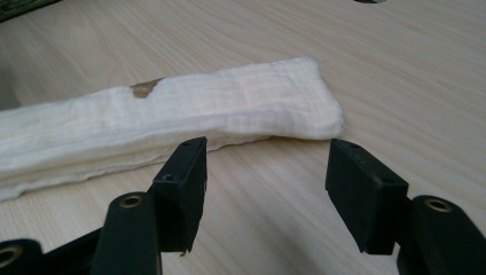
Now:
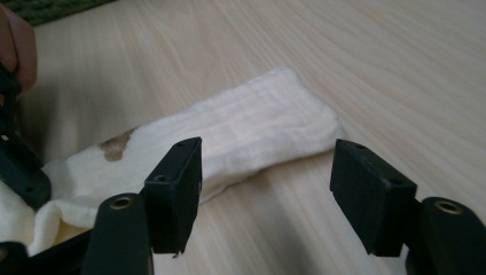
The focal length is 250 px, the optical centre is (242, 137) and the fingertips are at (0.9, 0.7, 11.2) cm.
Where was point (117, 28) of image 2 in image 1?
[5, 48]
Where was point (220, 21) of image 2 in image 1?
[119, 29]
